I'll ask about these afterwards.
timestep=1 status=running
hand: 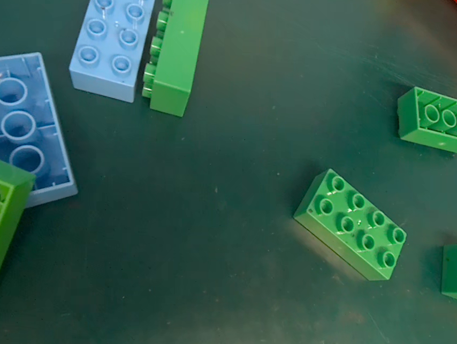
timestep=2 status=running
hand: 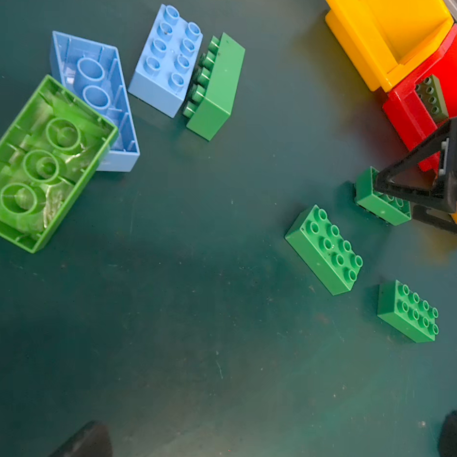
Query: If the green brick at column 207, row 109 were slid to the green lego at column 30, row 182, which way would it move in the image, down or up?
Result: Down.
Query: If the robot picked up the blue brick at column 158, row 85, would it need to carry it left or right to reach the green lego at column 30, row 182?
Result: Left.
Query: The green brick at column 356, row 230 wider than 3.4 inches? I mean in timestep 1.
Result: No.
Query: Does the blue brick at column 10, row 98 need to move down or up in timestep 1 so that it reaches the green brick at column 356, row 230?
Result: Down.
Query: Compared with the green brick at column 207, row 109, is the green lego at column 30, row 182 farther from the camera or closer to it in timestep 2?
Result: Closer.
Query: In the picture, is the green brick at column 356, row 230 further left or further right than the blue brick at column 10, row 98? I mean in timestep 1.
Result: Right.
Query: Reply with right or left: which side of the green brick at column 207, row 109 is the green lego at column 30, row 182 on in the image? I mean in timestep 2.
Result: Left.
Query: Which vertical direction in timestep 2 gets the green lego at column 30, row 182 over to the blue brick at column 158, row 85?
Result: Up.
